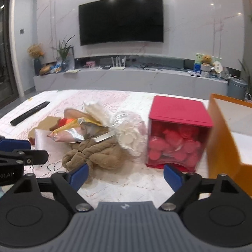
### In this picture, how far from the camera is the brown plush cloth located at (98, 153)?
a. 39 cm
b. 19 cm
c. 27 cm
c.

### Can you estimate how far the open orange box located at (225, 155) is from the surface at (92, 49)?
a. 106 cm
b. 222 cm
b.

### How far does the camera sit from the red box located at (179, 114)?
a. 25 cm
b. 42 cm
a.

### Along the viewing direction, how far away is the open orange box located at (225, 155)?
a. 19 cm
b. 27 cm
a.

### Work out how far the surface at (93, 176) is from the camera's viewpoint.
a. 57 cm
b. 27 cm
b.

### Work out how far the surface at (149, 148) is from the camera's viewpoint.
a. 40 cm
b. 18 cm
c. 27 cm
c.

### How far is the surface at (98, 27) from me, looking through this camera?
a. 18 cm
b. 79 cm
c. 37 cm
d. 166 cm
d.

### How far apart, point to point, are the red box located at (179, 114) and the surface at (93, 176)?
a. 94 cm
b. 20 cm
c. 201 cm
d. 44 cm
b.

